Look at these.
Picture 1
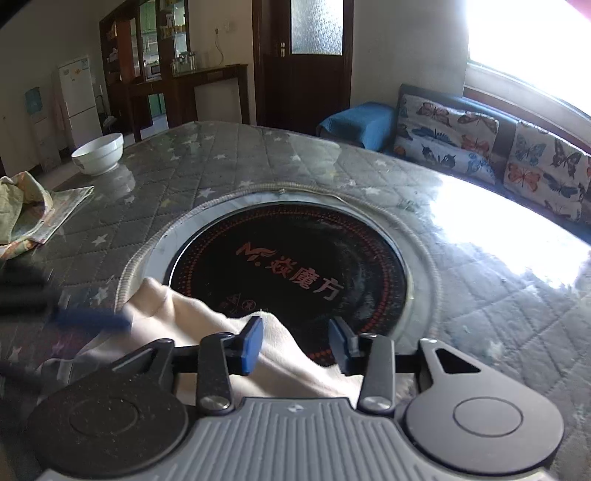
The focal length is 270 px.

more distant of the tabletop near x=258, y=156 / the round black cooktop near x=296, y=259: The tabletop
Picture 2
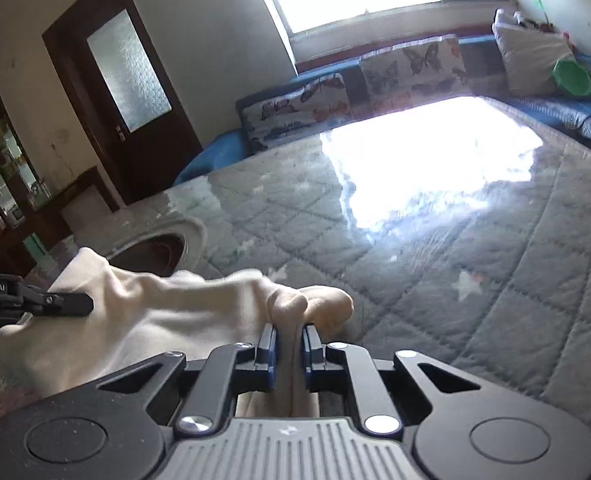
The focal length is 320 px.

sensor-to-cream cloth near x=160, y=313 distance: 21 cm
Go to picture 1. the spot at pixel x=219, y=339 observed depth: 10 cm
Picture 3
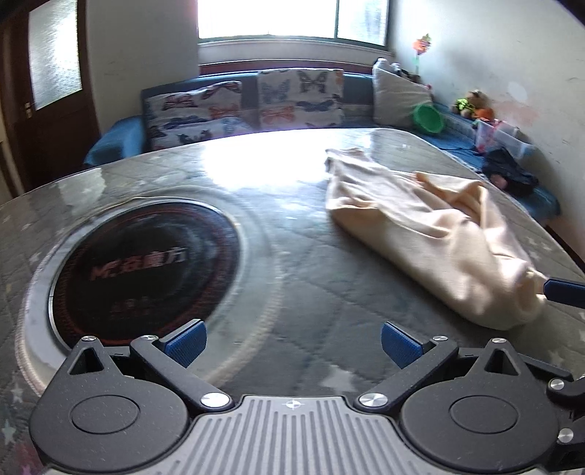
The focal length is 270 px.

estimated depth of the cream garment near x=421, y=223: 27 cm
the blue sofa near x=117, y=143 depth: 95 cm
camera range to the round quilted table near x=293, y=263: 25 cm
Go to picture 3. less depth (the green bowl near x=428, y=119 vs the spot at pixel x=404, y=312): The spot at pixel x=404, y=312
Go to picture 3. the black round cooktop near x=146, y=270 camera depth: 25 cm
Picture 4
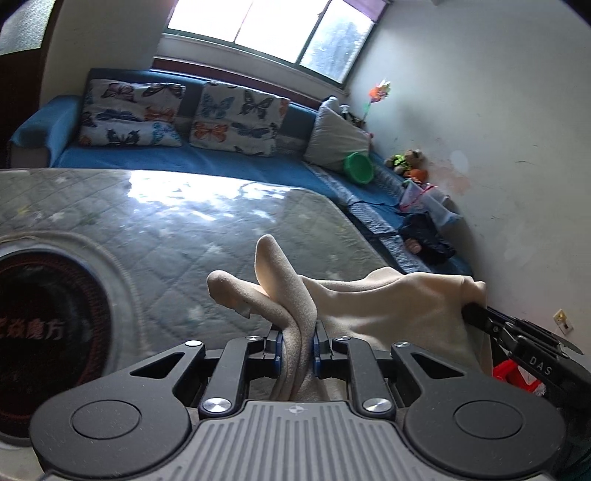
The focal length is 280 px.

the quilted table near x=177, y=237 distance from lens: 36 cm
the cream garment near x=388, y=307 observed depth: 21 cm
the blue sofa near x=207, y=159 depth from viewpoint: 138 cm
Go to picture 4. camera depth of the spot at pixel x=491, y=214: 161 cm
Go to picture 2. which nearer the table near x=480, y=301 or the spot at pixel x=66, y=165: The table near x=480, y=301
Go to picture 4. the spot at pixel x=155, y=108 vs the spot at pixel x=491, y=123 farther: The spot at pixel x=491, y=123
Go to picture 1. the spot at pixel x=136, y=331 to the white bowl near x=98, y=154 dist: 47 cm
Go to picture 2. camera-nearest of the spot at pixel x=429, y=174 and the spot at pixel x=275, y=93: The spot at pixel x=429, y=174
